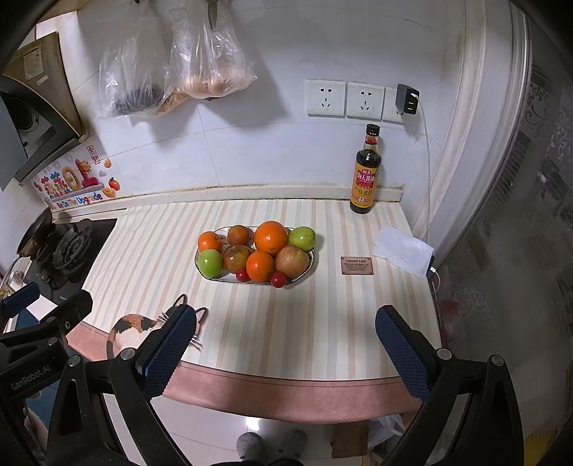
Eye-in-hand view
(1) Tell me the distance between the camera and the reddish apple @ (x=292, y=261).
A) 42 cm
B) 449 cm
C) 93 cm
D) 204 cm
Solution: A
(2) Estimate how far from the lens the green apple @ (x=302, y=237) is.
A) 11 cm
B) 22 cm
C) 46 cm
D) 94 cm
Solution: C
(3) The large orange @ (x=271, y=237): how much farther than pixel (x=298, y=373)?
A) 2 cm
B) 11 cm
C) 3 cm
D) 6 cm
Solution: B
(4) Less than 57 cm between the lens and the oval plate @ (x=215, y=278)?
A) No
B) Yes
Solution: B
